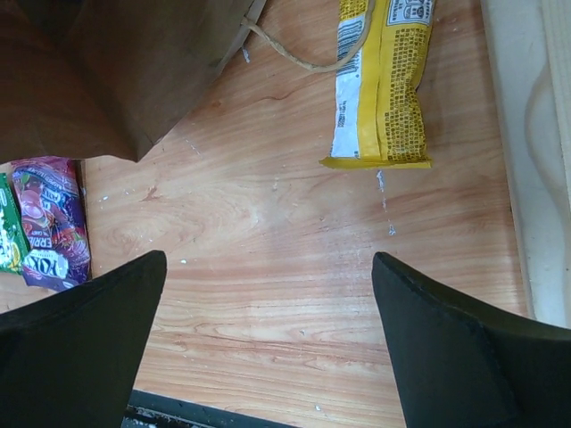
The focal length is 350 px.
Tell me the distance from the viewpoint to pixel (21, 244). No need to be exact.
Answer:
45 cm
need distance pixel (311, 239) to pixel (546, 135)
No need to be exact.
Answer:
15 cm
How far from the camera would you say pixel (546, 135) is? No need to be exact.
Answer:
13 cm
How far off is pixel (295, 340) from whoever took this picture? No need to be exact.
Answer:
26 cm
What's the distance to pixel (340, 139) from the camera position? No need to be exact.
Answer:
21 cm
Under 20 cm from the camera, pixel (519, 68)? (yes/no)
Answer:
Yes
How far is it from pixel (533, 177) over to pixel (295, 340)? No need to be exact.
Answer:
19 cm
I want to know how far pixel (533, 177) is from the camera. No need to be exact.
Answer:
13 cm
